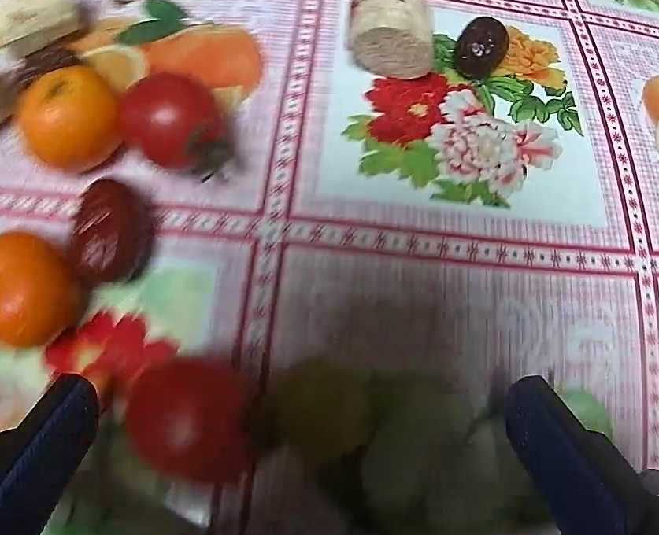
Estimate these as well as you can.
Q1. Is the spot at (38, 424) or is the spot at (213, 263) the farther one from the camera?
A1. the spot at (213, 263)

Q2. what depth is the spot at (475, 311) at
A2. 0.133 metres

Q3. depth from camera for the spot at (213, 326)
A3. 0.128 metres

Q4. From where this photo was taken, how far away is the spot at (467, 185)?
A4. 0.148 metres

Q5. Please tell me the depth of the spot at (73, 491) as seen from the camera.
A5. 0.107 metres

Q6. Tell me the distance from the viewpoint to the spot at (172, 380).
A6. 0.099 metres

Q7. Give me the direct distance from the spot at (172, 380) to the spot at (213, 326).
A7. 0.030 metres

